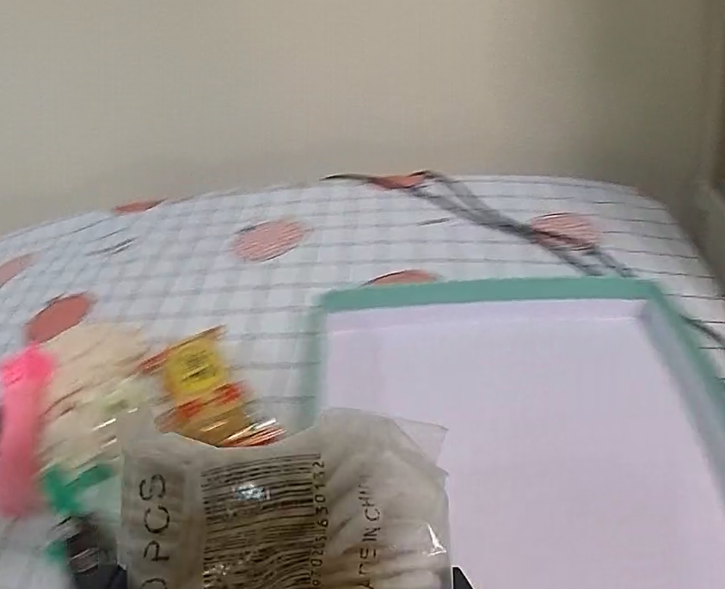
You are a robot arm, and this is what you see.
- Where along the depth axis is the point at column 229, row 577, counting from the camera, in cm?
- About 8.9 centimetres.
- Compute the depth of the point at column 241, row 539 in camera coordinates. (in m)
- About 0.093 metres.
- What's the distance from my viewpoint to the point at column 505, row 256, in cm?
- About 40.9 centimetres.
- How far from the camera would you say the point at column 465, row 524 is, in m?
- About 0.224 metres.
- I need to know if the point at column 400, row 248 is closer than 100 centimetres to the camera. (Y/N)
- Y.
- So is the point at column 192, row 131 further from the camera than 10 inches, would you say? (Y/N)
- Y.
